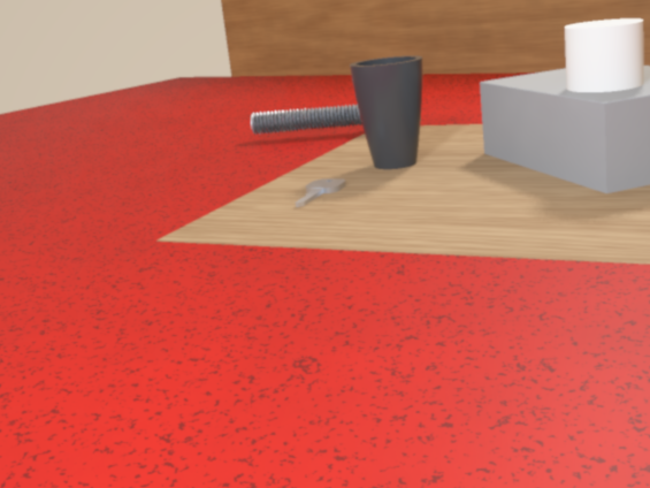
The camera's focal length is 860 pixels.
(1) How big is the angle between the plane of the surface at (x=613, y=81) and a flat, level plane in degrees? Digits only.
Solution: 90
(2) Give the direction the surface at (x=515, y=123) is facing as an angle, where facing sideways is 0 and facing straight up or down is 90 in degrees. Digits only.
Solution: 0
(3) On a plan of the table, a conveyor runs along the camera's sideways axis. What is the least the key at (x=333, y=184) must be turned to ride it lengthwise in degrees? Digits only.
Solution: 67
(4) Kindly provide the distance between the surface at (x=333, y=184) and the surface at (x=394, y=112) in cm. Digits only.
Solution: 7.0
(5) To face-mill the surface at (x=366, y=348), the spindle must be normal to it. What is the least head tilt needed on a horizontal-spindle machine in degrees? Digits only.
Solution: 90
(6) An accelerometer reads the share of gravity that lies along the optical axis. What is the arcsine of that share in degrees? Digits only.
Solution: 17
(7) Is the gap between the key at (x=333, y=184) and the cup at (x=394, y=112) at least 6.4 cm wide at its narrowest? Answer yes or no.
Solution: No.
